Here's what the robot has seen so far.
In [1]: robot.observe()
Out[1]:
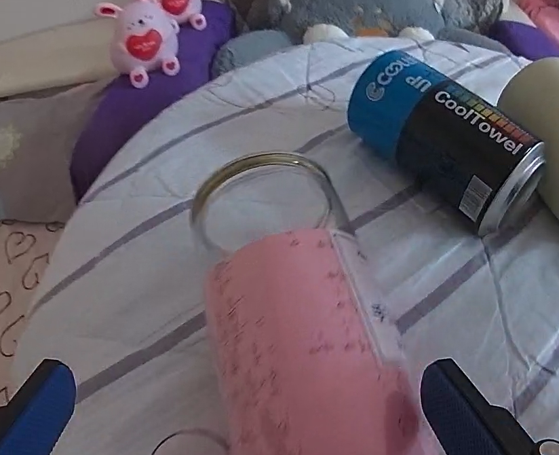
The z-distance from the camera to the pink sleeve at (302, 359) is 4.5in.
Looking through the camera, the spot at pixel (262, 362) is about 4.7in away.
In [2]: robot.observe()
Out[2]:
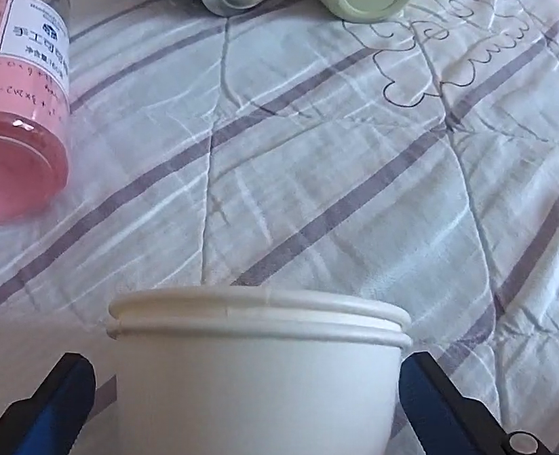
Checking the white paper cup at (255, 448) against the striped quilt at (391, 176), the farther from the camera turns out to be the striped quilt.
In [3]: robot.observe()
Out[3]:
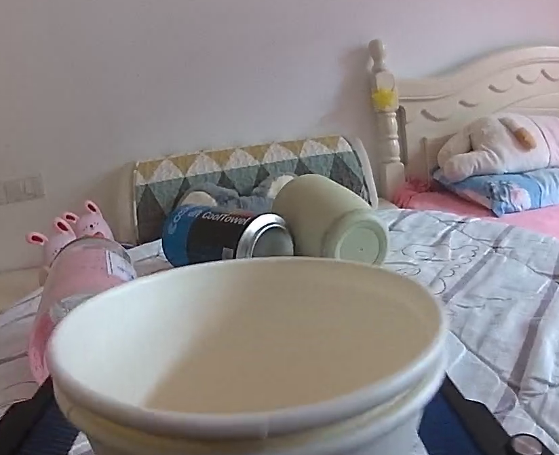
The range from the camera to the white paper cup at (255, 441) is 1.8in.
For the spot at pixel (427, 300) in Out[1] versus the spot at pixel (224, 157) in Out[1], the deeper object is the spot at pixel (224, 157) in Out[1].
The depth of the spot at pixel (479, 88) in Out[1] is 12.4in.
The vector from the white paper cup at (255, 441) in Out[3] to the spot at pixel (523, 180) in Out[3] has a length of 49.8in.
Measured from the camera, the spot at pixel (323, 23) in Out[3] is 49.6in away.
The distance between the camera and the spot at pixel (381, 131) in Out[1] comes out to 9.0in.
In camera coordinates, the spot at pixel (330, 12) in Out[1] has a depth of 29.8in.
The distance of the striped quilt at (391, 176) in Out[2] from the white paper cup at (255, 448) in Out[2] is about 5.0in.
